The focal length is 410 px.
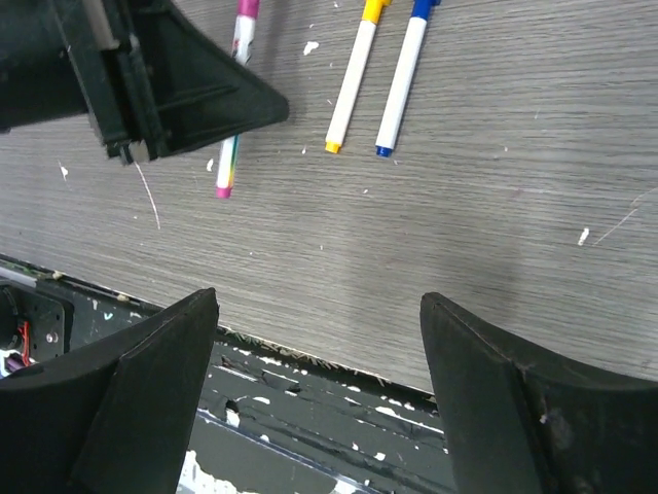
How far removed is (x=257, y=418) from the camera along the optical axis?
0.930ft

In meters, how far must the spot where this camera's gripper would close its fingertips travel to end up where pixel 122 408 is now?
0.080

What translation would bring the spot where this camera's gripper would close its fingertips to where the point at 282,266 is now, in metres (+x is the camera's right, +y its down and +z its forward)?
(-0.025, -0.008, 0.117)

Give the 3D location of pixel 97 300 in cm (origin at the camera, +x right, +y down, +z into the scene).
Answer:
(-20.8, 4.4, 36.8)

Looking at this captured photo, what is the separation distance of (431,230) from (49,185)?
38.0 cm

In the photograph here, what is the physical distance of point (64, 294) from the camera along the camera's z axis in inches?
15.41

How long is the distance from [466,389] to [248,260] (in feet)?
0.658

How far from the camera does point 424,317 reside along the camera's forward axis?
0.146 metres

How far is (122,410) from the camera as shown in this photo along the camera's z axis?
0.266 feet

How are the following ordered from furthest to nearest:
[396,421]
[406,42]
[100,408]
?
1. [396,421]
2. [406,42]
3. [100,408]

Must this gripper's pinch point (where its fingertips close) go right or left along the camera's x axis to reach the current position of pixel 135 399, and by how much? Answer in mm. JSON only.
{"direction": "left", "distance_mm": 38}

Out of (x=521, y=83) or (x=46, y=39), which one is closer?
(x=46, y=39)

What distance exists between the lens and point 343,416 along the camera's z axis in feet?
0.820

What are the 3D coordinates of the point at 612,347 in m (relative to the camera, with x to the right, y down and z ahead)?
(0.131, 0.043, 0.181)

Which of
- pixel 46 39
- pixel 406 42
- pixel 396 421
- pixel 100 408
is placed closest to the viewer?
pixel 100 408

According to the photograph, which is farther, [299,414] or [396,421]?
[299,414]

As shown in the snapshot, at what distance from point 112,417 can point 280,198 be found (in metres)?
0.199

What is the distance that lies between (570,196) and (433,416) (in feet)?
0.440

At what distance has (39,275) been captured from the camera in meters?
0.417

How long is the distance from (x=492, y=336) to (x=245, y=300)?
210 mm

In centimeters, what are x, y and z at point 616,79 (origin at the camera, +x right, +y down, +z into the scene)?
(12.8, -7.5, 17.5)

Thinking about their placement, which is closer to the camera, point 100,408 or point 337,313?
point 100,408

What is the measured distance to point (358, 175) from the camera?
0.237 metres

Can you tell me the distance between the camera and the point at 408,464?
231 millimetres

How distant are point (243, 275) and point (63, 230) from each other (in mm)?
227

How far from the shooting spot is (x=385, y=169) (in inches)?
8.99

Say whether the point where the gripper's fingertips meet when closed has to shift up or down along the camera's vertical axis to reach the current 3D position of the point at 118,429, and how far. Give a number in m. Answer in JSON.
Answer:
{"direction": "down", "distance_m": 0.018}
